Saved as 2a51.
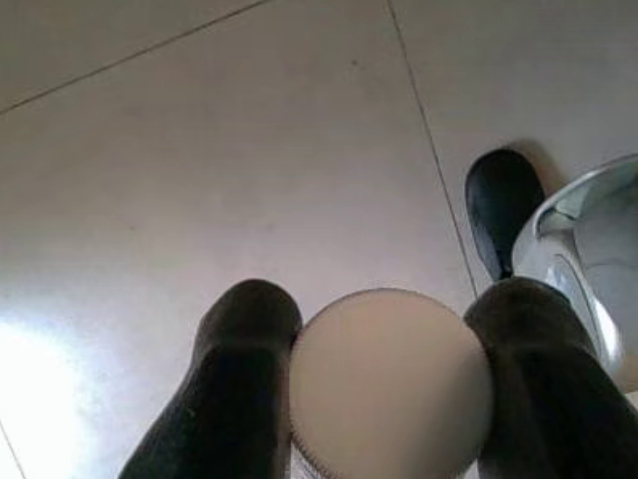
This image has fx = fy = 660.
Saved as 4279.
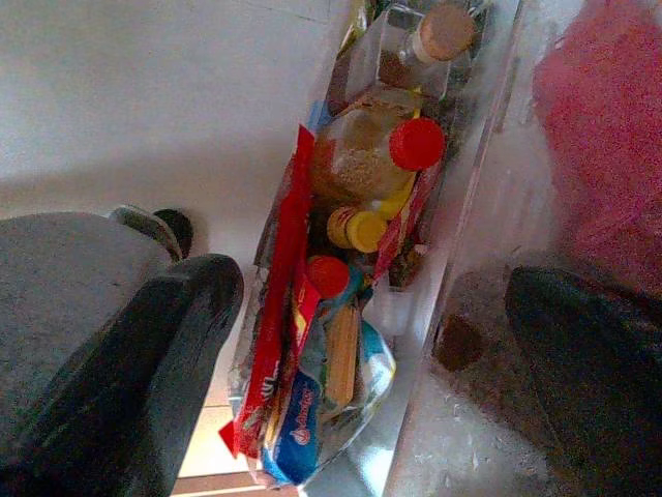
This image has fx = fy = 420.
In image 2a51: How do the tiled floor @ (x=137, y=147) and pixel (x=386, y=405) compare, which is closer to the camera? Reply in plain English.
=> Comparing how far the tiled floor @ (x=137, y=147) and pixel (x=386, y=405) are from the camera, the nearer is pixel (x=386, y=405).
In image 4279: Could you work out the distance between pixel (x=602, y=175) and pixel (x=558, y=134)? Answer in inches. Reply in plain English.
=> From pixel (x=602, y=175) to pixel (x=558, y=134) it is 0.6 inches.
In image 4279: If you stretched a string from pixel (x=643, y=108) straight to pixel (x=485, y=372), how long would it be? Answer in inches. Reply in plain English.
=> Between pixel (x=643, y=108) and pixel (x=485, y=372), the distance is 2.7 inches.
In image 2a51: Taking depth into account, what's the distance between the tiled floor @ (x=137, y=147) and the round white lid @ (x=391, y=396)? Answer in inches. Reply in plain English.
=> Between the tiled floor @ (x=137, y=147) and the round white lid @ (x=391, y=396), the distance is 23.8 inches.
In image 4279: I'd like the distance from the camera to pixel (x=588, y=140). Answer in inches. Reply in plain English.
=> From the lens, pixel (x=588, y=140) is about 3.7 inches away.
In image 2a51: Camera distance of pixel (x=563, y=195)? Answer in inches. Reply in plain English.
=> Measured from the camera, pixel (x=563, y=195) is 12.6 inches away.
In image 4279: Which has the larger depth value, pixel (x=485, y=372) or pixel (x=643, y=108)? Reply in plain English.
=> Between pixel (x=485, y=372) and pixel (x=643, y=108), the one lying at greater depth is pixel (x=485, y=372).
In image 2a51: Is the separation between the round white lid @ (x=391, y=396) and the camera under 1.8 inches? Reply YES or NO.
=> NO
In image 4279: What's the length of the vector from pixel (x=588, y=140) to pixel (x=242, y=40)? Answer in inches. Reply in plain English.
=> Pixel (x=588, y=140) and pixel (x=242, y=40) are 22.8 inches apart.
